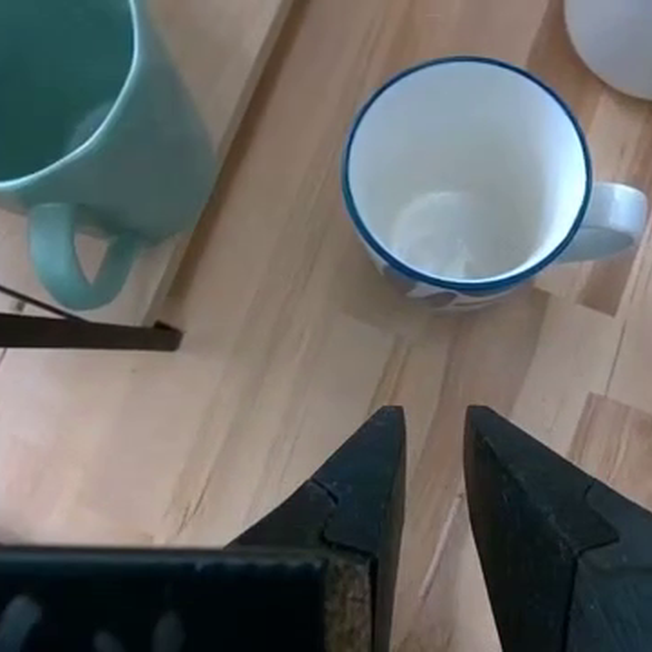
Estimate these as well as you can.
Along the horizontal axis, is the white mug at [477, 205] left of the end effector?
A) Yes
B) No
Answer:
B
To end up at the teal mug at [26, 105], should the white mug at [477, 205] be nudged left or right?
A) left
B) right
Answer:
A
In this photo, would you say the teal mug at [26, 105] is down or up from the white mug at [477, 205]?
A) down
B) up
Answer:
B
Is advancing the gripper 87 millimetres too little to take its fingertips up to the white mug at [477, 205]?
A) Yes
B) No
Answer:
A
